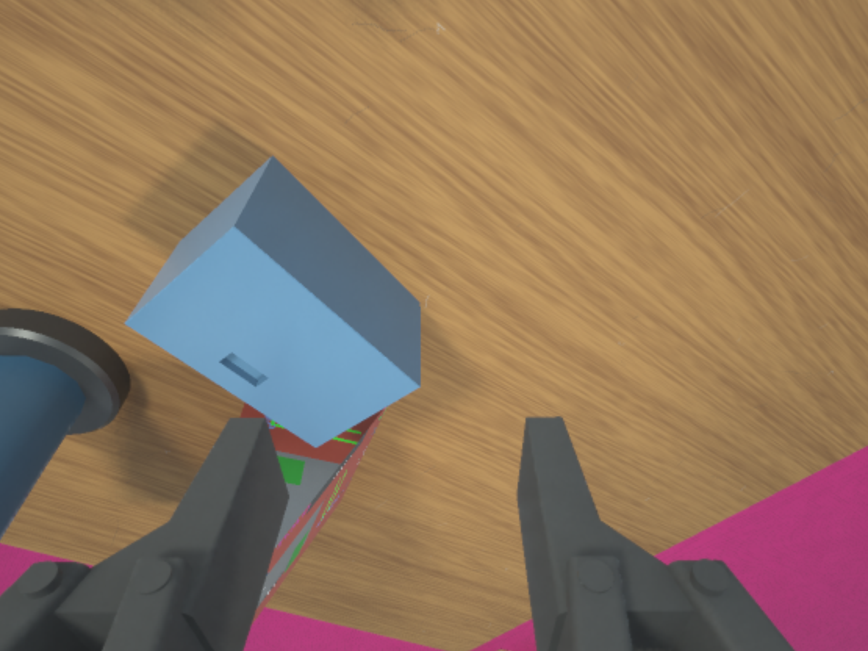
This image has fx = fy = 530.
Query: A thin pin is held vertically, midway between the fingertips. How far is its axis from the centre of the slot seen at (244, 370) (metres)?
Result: 0.114
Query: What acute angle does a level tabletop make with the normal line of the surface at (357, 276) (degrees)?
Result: 0
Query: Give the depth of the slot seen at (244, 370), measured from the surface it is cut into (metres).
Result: 0.005
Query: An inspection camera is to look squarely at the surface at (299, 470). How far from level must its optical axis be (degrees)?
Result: 0
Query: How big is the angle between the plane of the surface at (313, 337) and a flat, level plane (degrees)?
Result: 0
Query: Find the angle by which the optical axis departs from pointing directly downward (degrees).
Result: 38
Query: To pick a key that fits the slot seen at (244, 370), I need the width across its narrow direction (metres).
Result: 0.009
